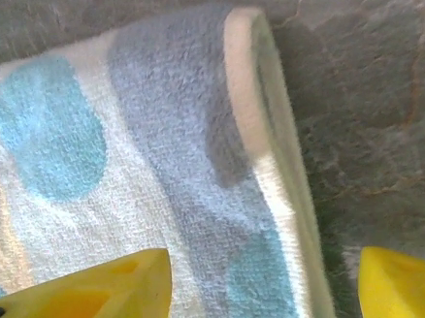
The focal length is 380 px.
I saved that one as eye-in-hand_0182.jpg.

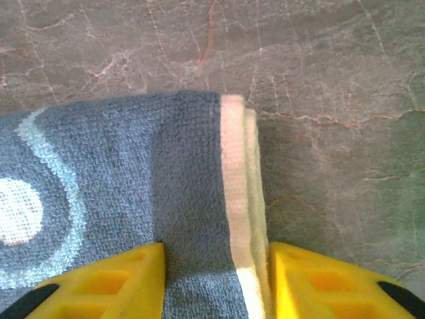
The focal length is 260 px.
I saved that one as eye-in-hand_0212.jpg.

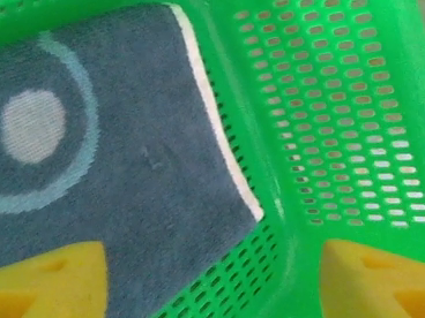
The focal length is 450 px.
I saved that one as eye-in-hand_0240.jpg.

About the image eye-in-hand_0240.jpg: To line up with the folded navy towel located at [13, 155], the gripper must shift left.
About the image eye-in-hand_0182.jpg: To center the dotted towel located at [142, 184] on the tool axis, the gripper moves 0.03 meters to the left and 0.01 meters up.
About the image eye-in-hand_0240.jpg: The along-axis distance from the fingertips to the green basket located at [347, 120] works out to 0.12 meters.
